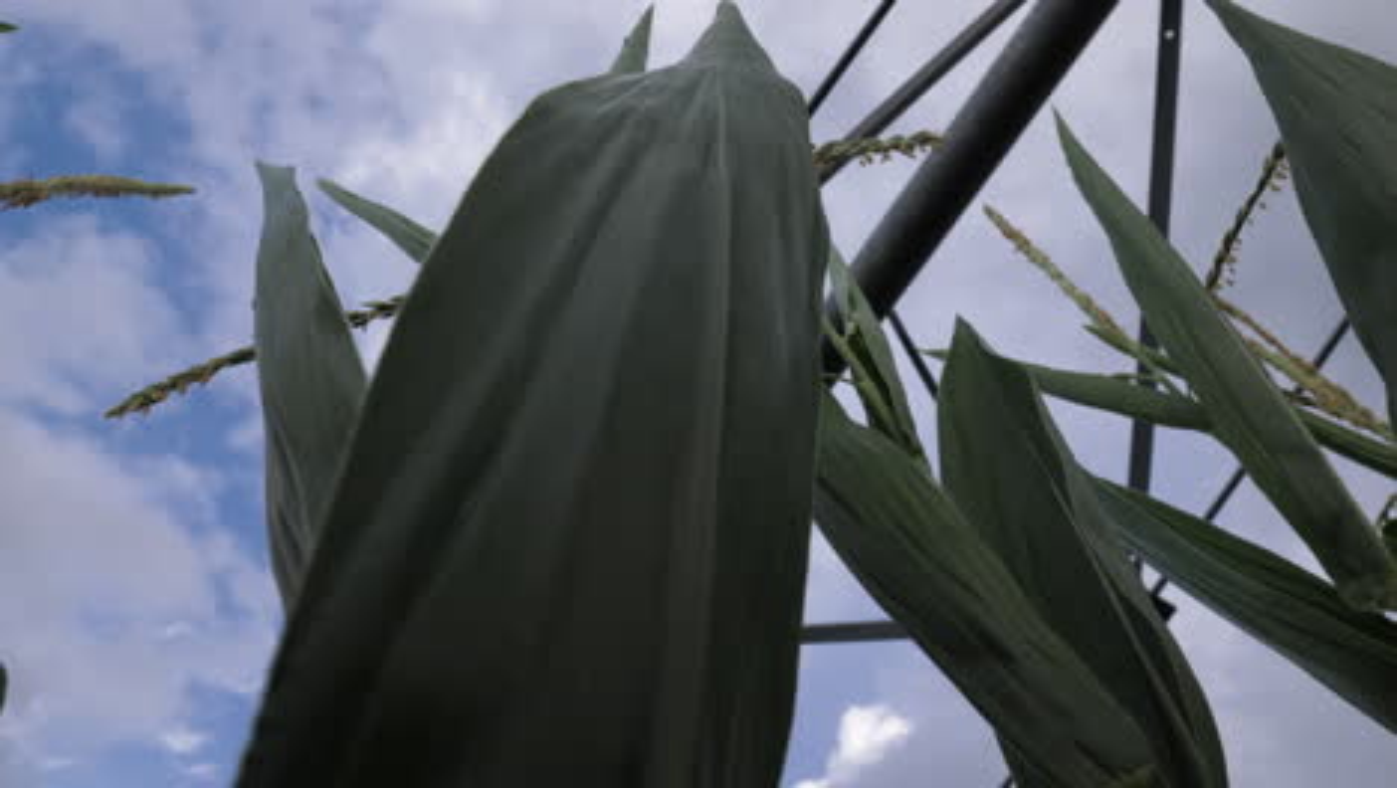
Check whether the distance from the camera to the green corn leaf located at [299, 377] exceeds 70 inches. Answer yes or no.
No
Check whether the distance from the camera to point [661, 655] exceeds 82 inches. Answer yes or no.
No
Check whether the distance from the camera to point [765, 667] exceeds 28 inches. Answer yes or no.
Yes
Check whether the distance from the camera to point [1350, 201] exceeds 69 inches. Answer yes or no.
No
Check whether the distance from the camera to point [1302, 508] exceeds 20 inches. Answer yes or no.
Yes
